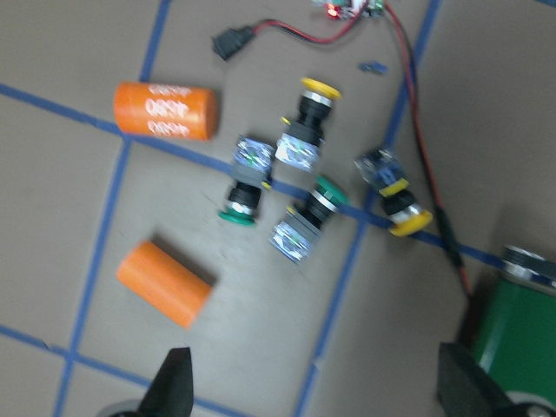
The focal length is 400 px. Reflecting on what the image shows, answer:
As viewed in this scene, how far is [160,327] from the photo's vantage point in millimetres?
405

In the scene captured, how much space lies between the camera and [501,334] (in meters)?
0.34

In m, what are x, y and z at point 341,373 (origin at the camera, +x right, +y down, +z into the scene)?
(0.061, 0.162, 0.399)

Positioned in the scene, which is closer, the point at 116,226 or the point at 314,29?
the point at 314,29

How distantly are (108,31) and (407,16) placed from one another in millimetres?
278

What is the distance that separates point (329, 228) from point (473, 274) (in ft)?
0.47

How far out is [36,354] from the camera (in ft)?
1.36

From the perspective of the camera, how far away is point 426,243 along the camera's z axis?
38.3 centimetres

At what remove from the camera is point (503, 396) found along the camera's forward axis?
0.11 m

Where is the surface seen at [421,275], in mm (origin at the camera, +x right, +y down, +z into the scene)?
(135, 63, 386)

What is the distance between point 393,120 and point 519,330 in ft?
0.69

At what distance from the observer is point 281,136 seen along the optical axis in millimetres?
379

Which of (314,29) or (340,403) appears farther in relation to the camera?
(340,403)

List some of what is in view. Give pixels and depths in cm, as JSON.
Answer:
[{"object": "yellow caps", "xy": [321, 87], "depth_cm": 36.5}]

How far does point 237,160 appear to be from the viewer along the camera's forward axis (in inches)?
14.84

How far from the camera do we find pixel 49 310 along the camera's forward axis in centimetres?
40.9

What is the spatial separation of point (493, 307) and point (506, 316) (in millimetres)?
16

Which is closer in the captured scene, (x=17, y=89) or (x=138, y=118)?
(x=138, y=118)
